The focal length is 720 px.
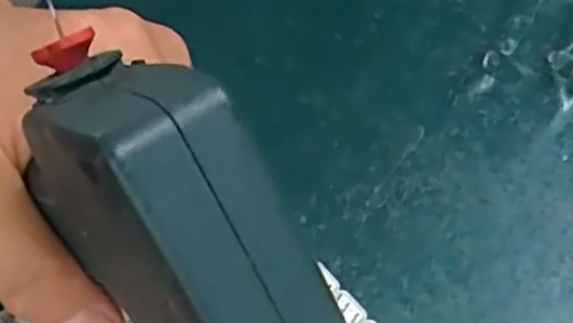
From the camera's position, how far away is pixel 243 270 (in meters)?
0.13

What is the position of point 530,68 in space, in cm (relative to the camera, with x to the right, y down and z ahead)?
(10.6, -4.0, 30.4)

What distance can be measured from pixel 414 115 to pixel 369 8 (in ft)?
0.19

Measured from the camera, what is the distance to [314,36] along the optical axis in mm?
318

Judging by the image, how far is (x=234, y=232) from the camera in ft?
0.43

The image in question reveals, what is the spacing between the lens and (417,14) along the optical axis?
0.32 meters

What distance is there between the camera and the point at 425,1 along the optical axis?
0.32 metres

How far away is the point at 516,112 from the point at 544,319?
0.286ft

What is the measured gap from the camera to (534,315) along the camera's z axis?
0.845ft

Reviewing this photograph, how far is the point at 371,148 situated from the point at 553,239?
0.263 ft

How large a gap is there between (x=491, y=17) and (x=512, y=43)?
1.6cm

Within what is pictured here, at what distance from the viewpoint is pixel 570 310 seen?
25.8cm

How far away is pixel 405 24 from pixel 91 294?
193 millimetres

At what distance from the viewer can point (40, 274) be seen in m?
0.18

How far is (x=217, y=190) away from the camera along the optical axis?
0.427ft

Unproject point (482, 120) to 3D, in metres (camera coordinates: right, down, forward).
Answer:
(0.082, -0.017, 0.295)

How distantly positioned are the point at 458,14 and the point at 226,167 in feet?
0.71

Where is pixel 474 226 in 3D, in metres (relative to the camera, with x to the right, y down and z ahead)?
(0.073, 0.025, 0.275)
